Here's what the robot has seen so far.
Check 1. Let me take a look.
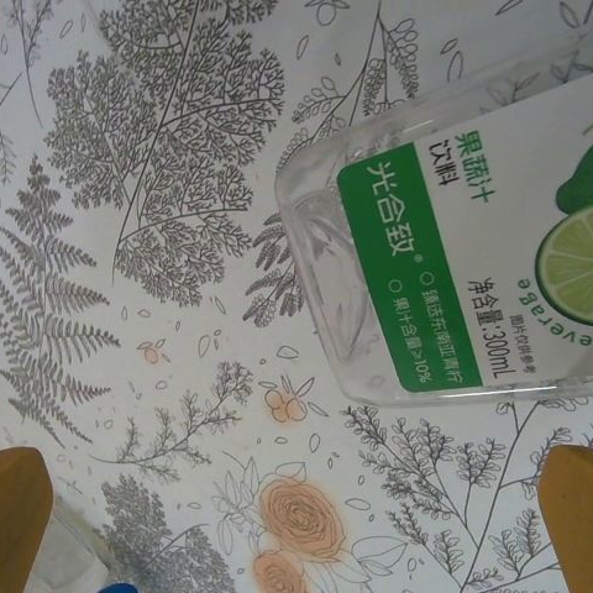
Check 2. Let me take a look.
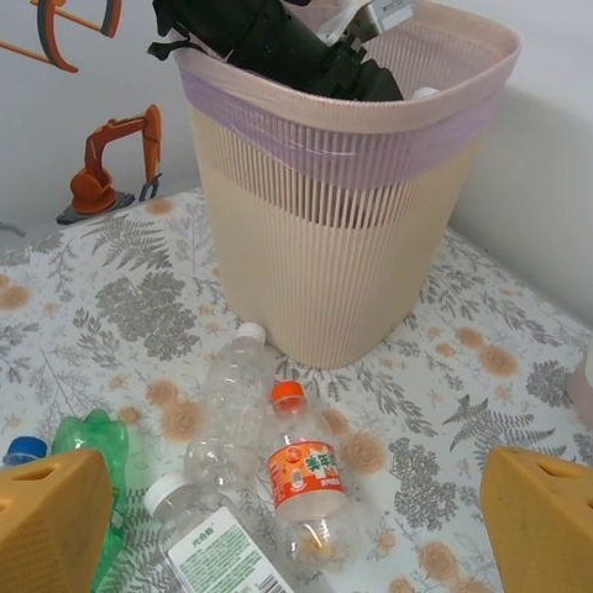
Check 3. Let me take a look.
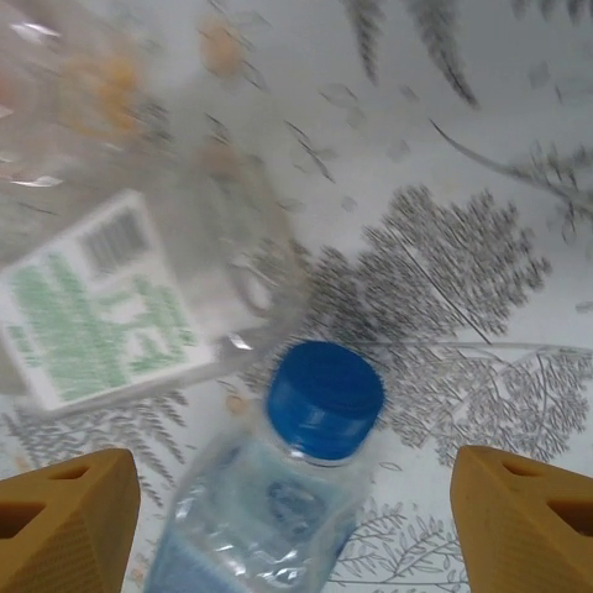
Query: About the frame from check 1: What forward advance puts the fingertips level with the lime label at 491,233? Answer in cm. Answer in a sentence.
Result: The lime label at 491,233 is 2.0 cm ahead.
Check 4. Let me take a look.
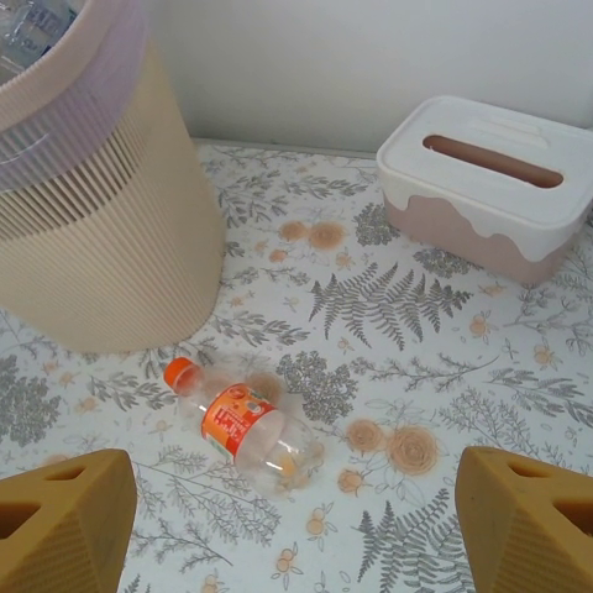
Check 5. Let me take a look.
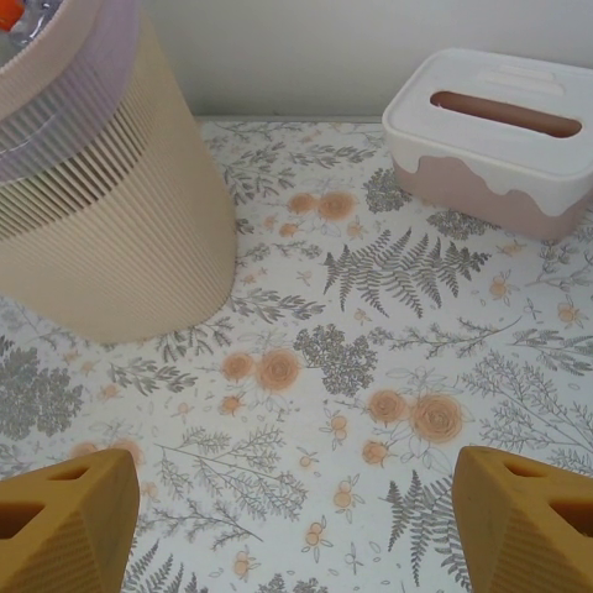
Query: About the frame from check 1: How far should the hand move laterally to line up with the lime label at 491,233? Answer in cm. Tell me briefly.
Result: 3.7 cm to the right, approximately.
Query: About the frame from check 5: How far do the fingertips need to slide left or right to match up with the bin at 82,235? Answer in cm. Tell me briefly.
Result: 15.3 cm to the left, roughly.
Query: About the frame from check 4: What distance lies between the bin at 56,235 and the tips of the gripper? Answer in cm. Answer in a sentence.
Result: The fingertips are 30.8 cm from the bin at 56,235.
